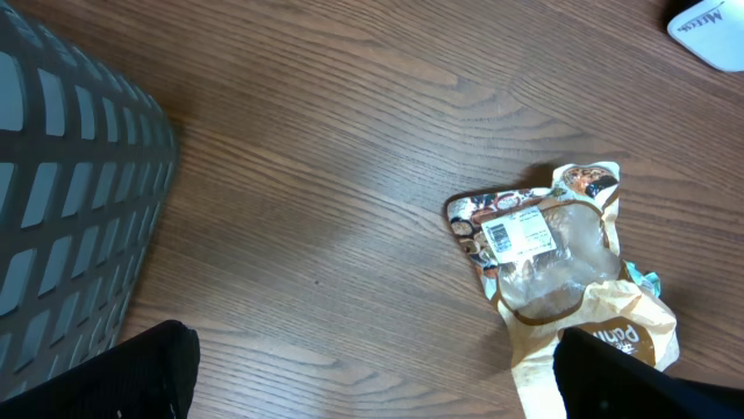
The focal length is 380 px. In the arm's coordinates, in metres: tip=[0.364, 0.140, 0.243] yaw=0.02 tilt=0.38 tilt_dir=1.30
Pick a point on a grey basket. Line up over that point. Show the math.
Grey basket: at (88, 151)
Spot straight below the gripper: (342, 221)
Error right in the image ~ -0.115 m
Error up in the image ~ 0.052 m
Image right, in the arm's axes = (cos(yaw), sin(yaw)) = (cos(0.02), sin(0.02)) = (1.000, 0.020)
Image up, in the arm's axes = (-sin(yaw), cos(yaw)) = (-0.020, 1.000)
Move = error right * image right + error up * image up = -0.115 * (1.000, 0.020) + 0.052 * (-0.020, 1.000) = (-0.116, 0.050) m
Target = tip + move = (0.364, 0.140) + (-0.116, 0.050) = (0.248, 0.190) m
Length of the move = sqrt((-0.116)**2 + 0.050**2) = 0.126 m
Already lined up (within 0.02 m)? 0.126 >= 0.02, so no
